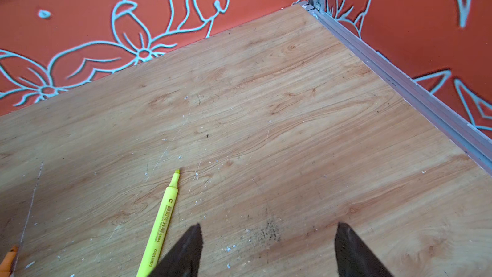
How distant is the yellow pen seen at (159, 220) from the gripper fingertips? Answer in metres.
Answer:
0.201
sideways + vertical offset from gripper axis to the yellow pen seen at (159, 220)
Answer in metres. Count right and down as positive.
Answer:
-0.124, 0.121
